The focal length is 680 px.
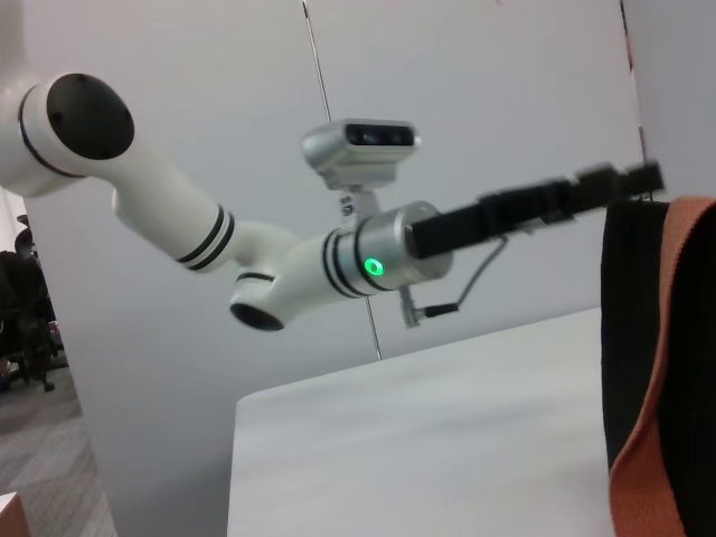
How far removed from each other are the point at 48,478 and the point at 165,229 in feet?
8.22

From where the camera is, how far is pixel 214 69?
837 mm

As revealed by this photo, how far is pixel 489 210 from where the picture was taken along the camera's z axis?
426 mm

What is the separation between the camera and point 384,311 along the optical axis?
895 millimetres

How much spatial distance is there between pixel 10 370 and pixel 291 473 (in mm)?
4451

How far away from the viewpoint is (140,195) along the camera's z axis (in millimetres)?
491

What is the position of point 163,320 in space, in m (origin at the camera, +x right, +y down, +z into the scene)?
(-0.257, 0.064, 0.867)

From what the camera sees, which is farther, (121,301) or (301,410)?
(121,301)

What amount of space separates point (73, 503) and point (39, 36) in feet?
6.39

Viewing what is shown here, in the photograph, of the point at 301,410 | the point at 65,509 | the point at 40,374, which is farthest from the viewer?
the point at 40,374

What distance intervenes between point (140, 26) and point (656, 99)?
649mm

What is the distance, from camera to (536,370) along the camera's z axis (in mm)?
704

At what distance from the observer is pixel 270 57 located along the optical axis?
2.767 ft

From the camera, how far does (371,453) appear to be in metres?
0.58

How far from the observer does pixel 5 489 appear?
258.5cm

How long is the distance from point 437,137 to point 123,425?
0.55 metres

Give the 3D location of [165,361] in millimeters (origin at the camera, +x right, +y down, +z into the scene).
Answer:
(-257, 118, 873)

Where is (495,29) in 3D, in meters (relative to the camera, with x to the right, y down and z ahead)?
(0.165, -0.308, 0.872)

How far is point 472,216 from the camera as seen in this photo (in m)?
0.43

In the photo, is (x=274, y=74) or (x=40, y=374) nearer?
(x=274, y=74)

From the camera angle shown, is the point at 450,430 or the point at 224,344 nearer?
the point at 450,430

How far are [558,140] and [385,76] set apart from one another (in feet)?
0.80

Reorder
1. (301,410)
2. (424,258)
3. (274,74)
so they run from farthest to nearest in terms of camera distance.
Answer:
(274,74)
(301,410)
(424,258)
